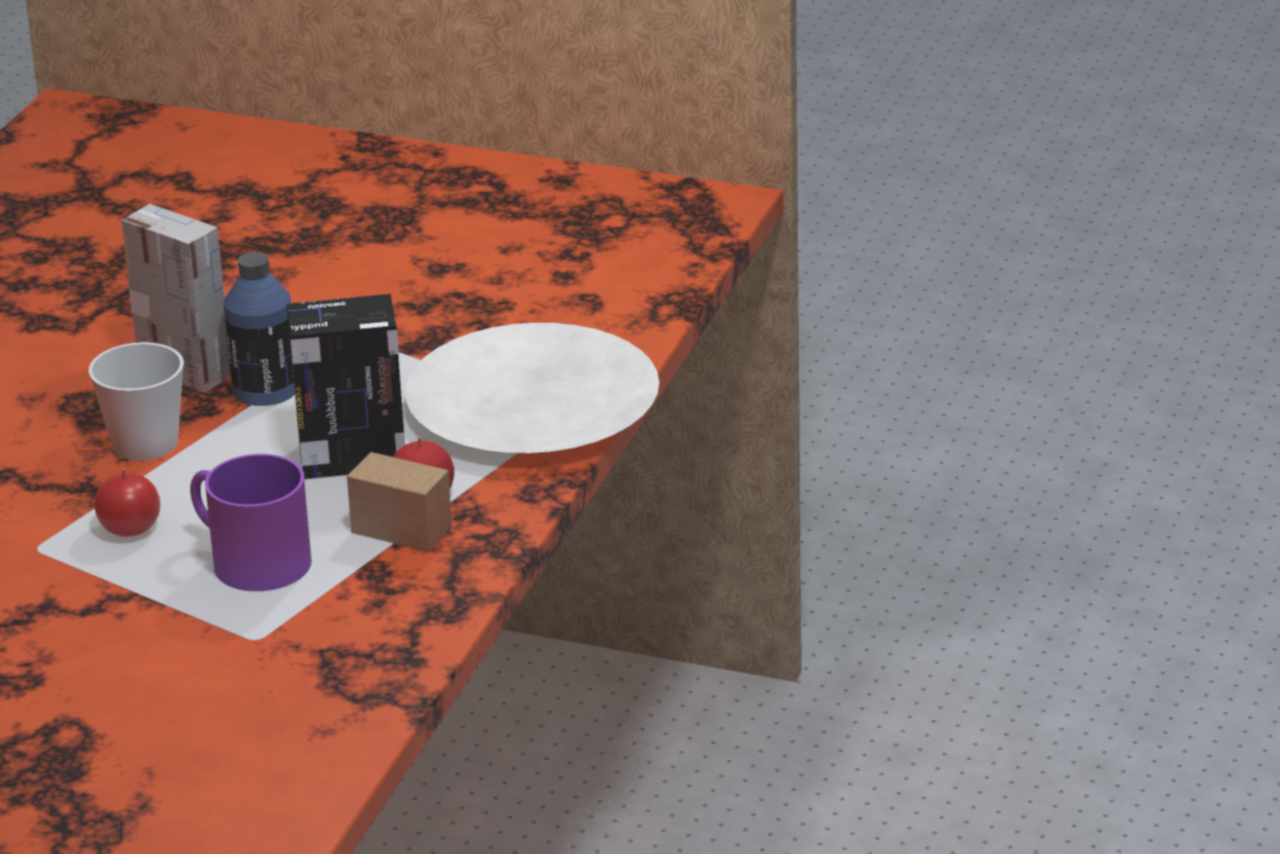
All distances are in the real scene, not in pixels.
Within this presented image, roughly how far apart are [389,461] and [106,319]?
0.508 m

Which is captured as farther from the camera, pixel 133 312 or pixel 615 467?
pixel 615 467

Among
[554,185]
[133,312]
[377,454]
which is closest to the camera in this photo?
[377,454]

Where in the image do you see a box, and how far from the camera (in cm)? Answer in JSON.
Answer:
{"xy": [399, 501], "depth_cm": 336.6}

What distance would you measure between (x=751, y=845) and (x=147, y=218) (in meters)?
1.001

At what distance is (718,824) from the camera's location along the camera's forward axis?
407.7cm

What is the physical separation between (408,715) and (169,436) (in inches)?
19.92

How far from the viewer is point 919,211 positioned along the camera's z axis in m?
5.290

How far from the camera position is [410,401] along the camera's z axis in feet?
11.710

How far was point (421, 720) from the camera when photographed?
3.159m

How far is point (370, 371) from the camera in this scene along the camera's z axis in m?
3.444

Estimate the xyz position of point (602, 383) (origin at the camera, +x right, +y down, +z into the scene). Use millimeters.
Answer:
(-37, -43, 3621)

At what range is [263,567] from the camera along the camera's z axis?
3.321m

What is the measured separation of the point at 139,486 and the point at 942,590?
1356mm

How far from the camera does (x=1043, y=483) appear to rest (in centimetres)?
465.8

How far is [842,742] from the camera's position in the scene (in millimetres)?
4201

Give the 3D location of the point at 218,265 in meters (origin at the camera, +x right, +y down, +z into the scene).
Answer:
(-0.412, -0.158, 3.597)

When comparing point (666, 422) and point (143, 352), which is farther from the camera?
point (666, 422)
